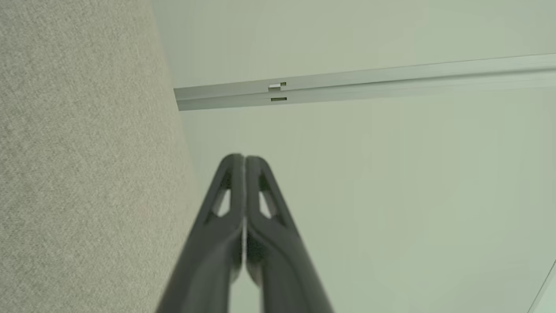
pixel (190, 54) camera depth = 740 mm
pixel (145, 278) z distance from camera = 295 mm
depth offset pixel (422, 185) relative to pixel (128, 22) = 652 mm
